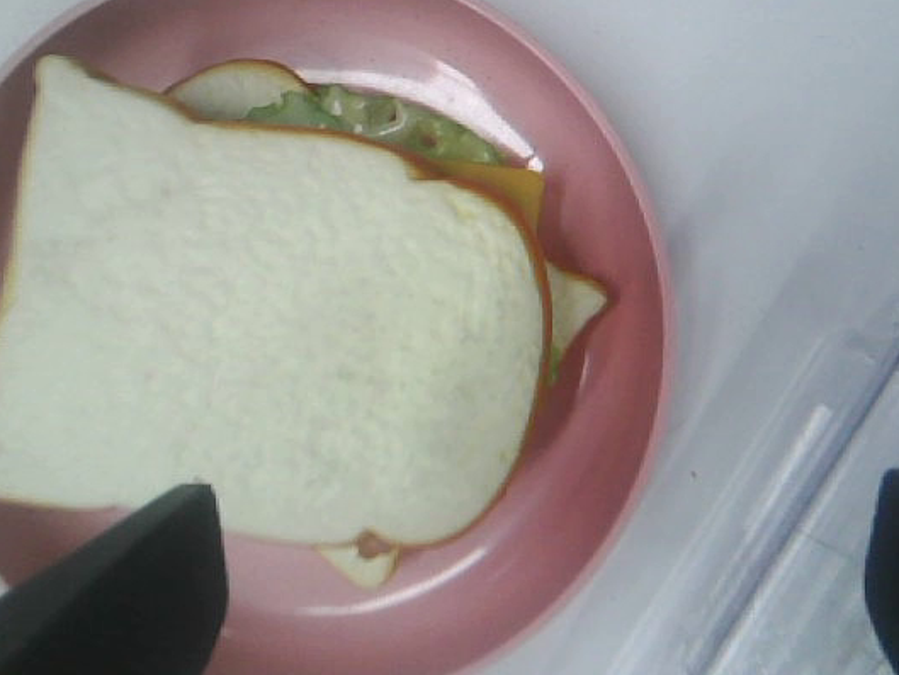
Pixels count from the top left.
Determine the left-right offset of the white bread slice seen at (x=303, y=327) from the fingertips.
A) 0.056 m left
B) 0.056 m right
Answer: A
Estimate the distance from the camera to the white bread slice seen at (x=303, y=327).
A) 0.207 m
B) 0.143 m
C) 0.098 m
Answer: A
